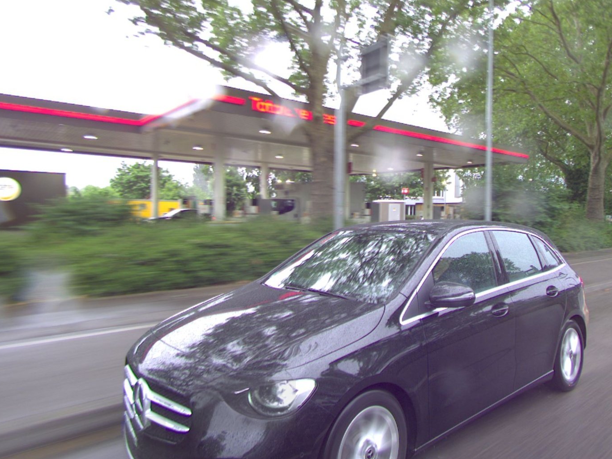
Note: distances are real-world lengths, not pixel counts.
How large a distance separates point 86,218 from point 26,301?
302cm

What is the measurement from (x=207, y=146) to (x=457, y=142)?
548 inches

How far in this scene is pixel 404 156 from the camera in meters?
28.4

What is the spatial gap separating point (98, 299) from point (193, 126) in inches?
538

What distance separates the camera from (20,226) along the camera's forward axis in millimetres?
9018

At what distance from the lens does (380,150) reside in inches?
1029

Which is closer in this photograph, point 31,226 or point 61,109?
point 31,226

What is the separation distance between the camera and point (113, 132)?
21410mm

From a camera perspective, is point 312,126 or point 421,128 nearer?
point 312,126

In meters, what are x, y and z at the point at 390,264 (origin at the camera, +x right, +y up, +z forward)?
(0.91, -0.35, 4.71)

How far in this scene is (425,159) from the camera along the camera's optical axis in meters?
29.8

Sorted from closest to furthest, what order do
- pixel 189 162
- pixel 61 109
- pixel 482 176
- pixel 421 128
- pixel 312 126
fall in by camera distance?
pixel 312 126 < pixel 61 109 < pixel 482 176 < pixel 421 128 < pixel 189 162

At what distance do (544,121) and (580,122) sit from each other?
159 inches

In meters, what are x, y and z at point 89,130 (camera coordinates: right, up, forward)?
(-10.00, 4.42, 20.84)

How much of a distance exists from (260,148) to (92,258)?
1938 cm

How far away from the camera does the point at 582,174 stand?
142 feet

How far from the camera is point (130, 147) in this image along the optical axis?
1038 inches

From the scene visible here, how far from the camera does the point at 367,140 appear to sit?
74.2 feet

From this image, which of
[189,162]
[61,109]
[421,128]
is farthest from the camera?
[189,162]

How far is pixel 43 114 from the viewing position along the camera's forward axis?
17.9 meters

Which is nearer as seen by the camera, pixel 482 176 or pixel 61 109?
pixel 61 109

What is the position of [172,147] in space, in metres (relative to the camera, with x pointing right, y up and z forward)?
(-7.75, 4.62, 26.04)

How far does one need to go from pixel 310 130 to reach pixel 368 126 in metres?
2.45
